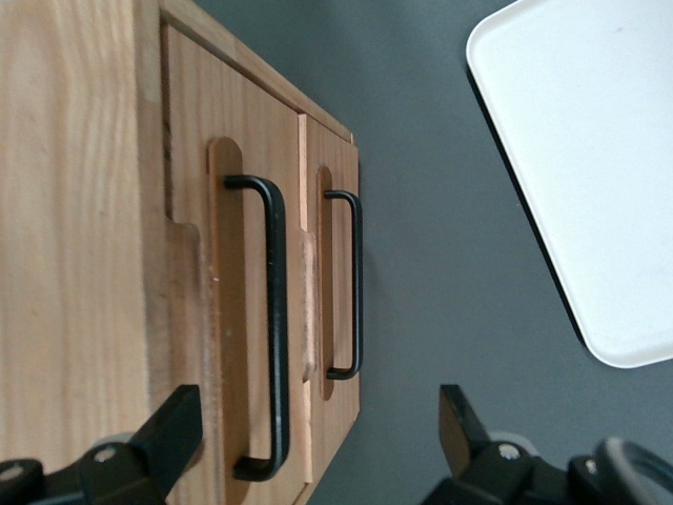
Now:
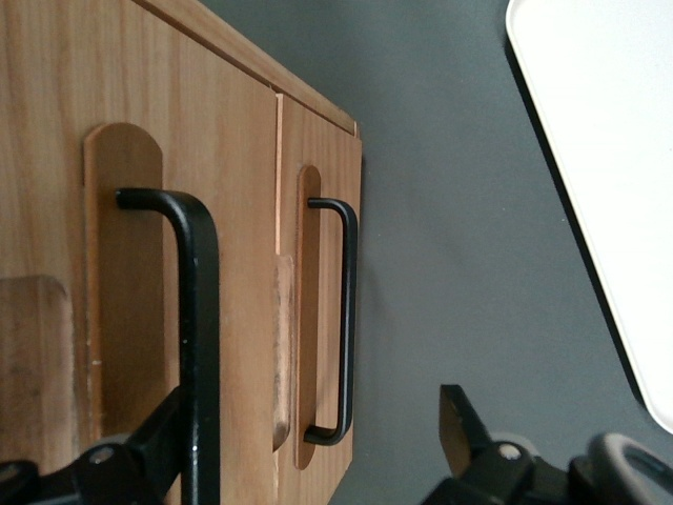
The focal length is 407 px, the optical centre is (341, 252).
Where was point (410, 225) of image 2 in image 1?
[399, 215]
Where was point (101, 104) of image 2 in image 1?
[213, 126]
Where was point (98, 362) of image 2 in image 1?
[217, 279]
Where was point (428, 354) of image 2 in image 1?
[418, 318]
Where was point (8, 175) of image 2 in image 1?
[180, 166]
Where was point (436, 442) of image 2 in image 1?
[429, 391]
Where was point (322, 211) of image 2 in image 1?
[333, 202]
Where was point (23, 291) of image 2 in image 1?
[186, 231]
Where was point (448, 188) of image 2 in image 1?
[428, 184]
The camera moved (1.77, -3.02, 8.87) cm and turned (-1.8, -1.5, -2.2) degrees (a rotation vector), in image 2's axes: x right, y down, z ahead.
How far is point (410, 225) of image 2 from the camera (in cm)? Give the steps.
Match in image 1: (399, 215)
Lens distortion: small
Without the rotation = (399, 215) rotated by (1.8, 1.5, 2.2) degrees = (412, 204)
Disparity in y = 204 - 225 = -21 px
Pixels from centre = 204 - 252 = -48 px
Depth = (focal length * move down - pixels from centre * move ahead) / disparity = (407 * (-3.02) - (-48) * 8.87) / (-21) = (-1229.14 - (-425.76)) / (-21) = -803.38 / (-21) = 38.3 cm
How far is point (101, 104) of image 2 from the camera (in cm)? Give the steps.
Match in image 1: (213, 126)
Lens distortion: small
Without the rotation = (213, 126) rotated by (1.8, 1.5, 2.2) degrees = (229, 108)
Disparity in x = 229 - 101 = 128 px
Pixels from centre = 229 - 341 = -112 px
Depth = (focal length * move right - pixels from centre * move ahead) / disparity = (407 * 1.77 - (-112) * 8.87) / 128 = (720.39 - (-993.44)) / 128 = 1713.83 / 128 = 13.4 cm
